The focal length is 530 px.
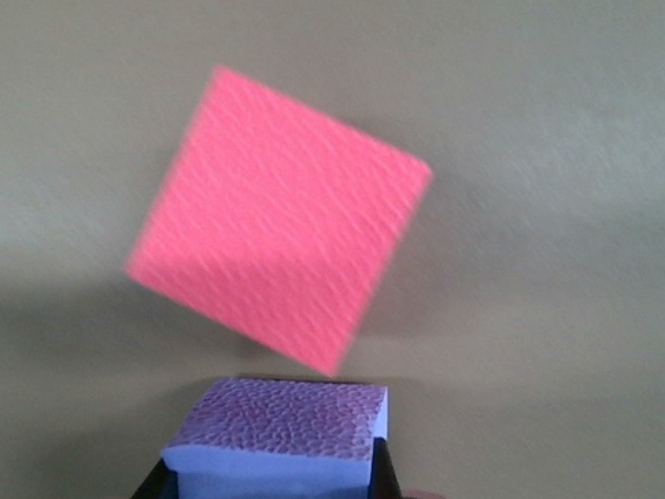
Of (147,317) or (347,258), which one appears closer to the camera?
(347,258)

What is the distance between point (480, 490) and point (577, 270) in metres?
0.089

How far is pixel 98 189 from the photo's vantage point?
199mm

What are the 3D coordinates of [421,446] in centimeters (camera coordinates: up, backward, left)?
(-7.4, -19.7, -3.3)

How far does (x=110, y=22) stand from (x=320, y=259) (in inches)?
5.32

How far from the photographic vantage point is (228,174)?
13.7cm

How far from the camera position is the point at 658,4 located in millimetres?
194

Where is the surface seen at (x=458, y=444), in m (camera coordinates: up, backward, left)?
(-0.073, -0.197, -0.047)

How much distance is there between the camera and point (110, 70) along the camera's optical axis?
0.199 m

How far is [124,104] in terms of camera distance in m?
0.199

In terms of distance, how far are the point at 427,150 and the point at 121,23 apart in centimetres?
12.4

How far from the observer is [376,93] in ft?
0.646

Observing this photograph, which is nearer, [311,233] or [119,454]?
[311,233]

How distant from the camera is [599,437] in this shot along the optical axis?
0.195 meters

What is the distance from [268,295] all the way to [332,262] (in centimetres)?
1.9

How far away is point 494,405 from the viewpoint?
196 mm

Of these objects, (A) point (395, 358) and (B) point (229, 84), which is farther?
(A) point (395, 358)

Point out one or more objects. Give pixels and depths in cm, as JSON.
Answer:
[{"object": "small purple foam cube", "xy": [281, 468], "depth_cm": 12.9}]
